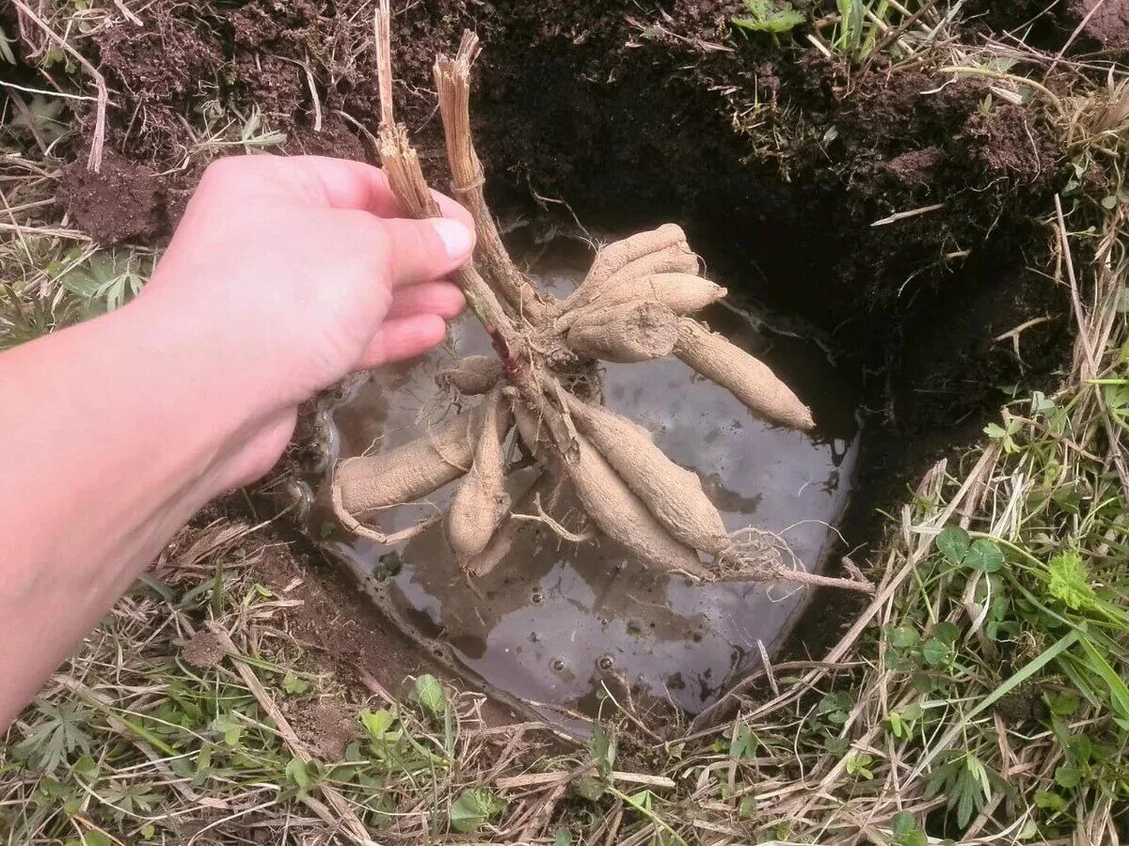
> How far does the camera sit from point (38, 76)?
It's roughly 0.436 meters from the lens.
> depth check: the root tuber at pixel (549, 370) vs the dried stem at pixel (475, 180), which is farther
I think the root tuber.
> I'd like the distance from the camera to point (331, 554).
Around 0.498 meters.
